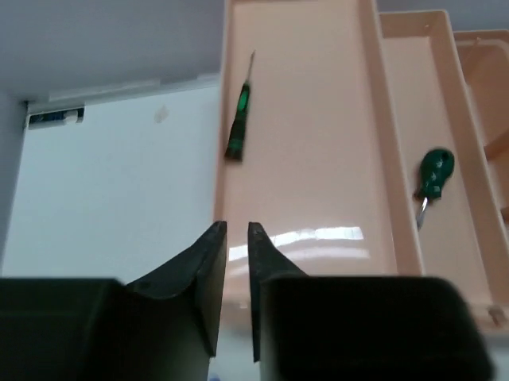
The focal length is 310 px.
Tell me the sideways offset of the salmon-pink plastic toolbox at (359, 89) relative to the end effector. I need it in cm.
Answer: 12.7 cm to the right.
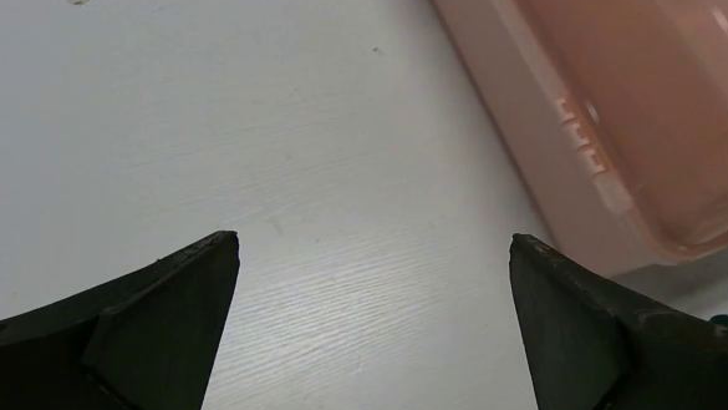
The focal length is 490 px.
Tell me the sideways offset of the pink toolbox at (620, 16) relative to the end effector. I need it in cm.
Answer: 13.5 cm to the right.
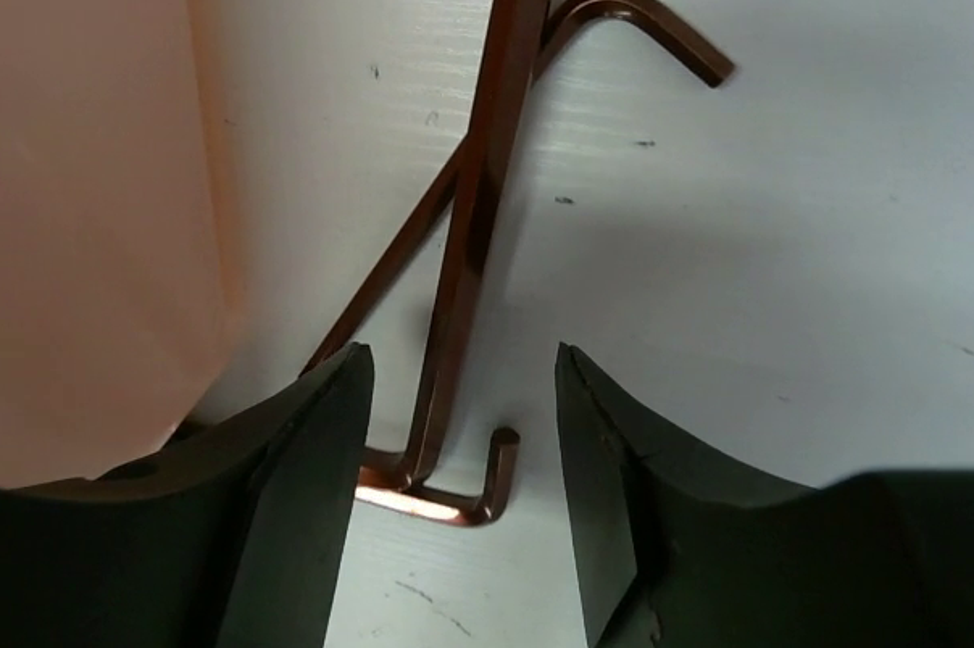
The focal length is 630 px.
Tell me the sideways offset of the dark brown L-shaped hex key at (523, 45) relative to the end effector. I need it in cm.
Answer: 1.3 cm to the right.
